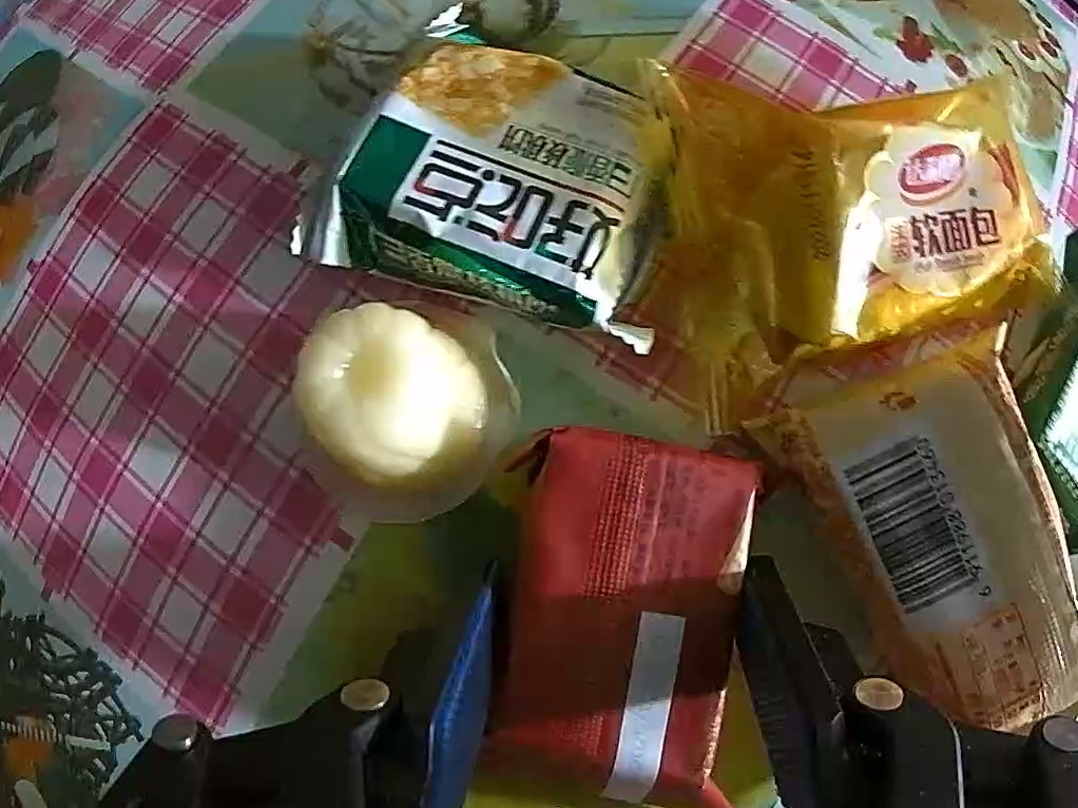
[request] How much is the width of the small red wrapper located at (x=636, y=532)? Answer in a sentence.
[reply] The width across the small red wrapper located at (x=636, y=532) works out to 0.039 m.
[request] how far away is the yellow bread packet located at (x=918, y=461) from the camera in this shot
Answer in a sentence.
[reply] The distance between the lens and the yellow bread packet located at (x=918, y=461) is 0.114 m.
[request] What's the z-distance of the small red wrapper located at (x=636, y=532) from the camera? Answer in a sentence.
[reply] The depth of the small red wrapper located at (x=636, y=532) is 0.109 m.
